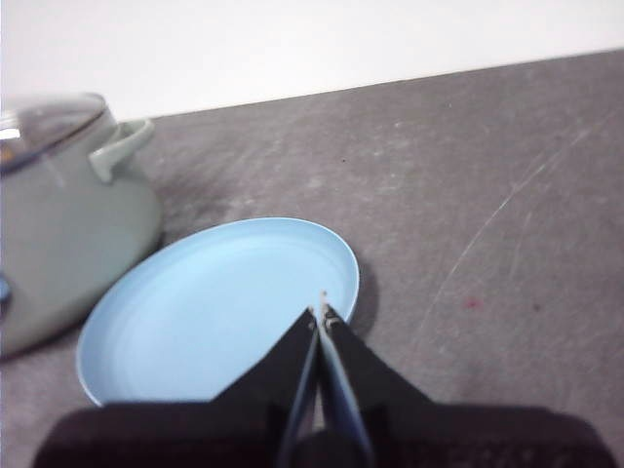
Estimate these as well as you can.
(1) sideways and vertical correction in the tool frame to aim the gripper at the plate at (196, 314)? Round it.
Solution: left: 9 cm, down: 10 cm
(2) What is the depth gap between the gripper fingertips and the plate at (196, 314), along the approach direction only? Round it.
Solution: 17 cm
